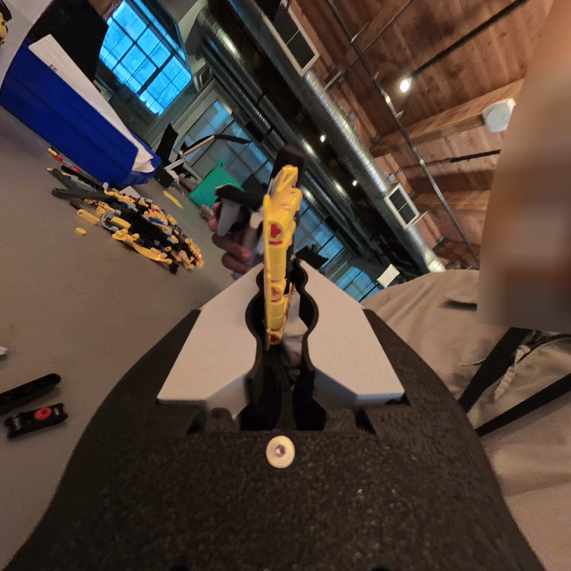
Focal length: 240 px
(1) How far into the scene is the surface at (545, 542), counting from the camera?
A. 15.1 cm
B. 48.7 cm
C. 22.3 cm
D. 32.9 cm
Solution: A
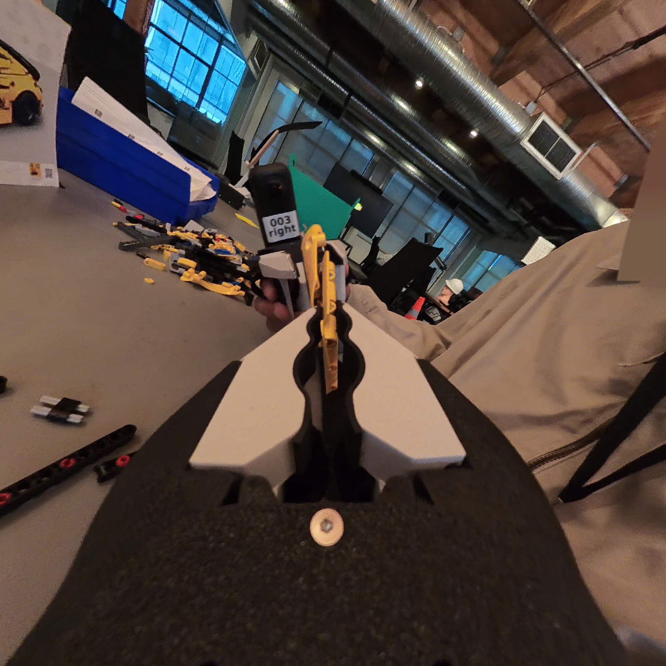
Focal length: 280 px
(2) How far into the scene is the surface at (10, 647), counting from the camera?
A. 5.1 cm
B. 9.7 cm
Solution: B
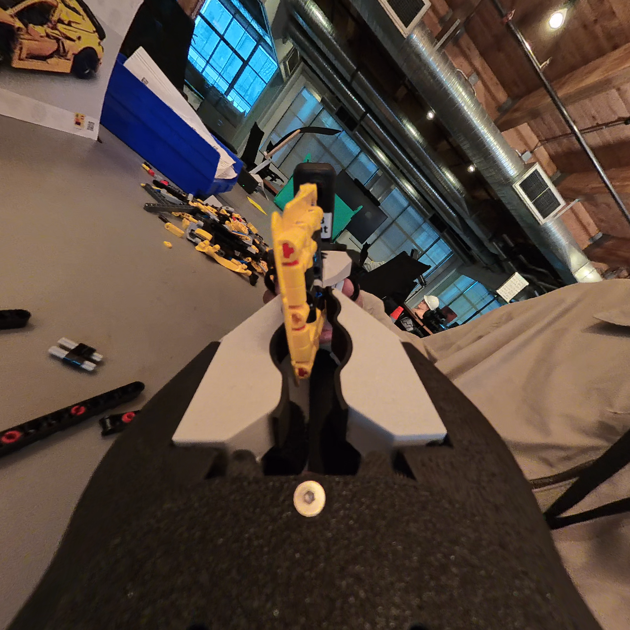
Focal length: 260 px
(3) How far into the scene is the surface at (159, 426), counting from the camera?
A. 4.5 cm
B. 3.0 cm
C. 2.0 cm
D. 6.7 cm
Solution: D
